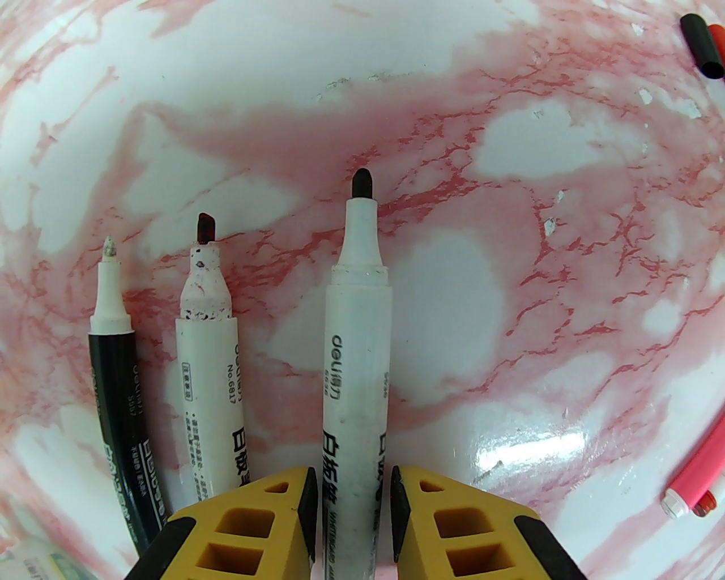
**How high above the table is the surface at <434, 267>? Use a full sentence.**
Measured up from the table, the surface at <434, 267> is at 0.000 m.

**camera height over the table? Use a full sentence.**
The camera is 0.093 m above the table.

